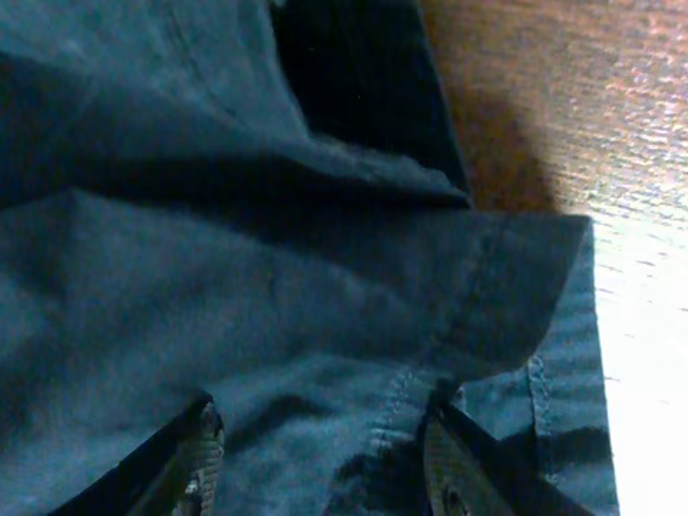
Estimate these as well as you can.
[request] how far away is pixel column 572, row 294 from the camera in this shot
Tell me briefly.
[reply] The estimated depth of pixel column 572, row 294 from the camera is 93 millimeters.
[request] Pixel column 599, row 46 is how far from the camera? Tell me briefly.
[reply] The z-distance from the camera to pixel column 599, row 46 is 78 millimeters.
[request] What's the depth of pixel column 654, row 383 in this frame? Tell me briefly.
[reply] The range from the camera to pixel column 654, row 383 is 98 millimeters.
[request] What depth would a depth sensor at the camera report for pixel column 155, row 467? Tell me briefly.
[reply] The depth of pixel column 155, row 467 is 65 millimeters.
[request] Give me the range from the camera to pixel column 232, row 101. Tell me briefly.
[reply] Measured from the camera, pixel column 232, row 101 is 91 millimeters away.
